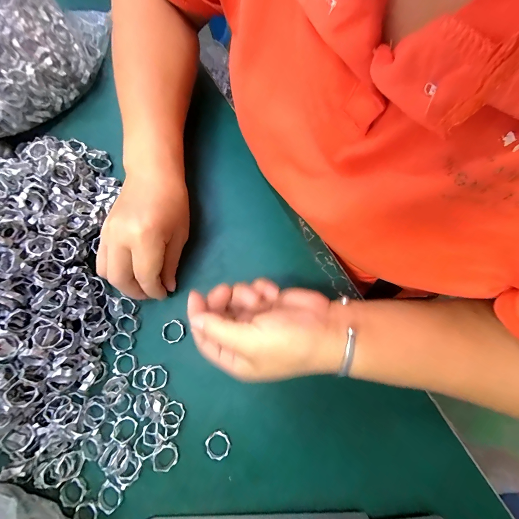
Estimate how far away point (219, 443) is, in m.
0.24
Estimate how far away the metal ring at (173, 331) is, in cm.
26.3
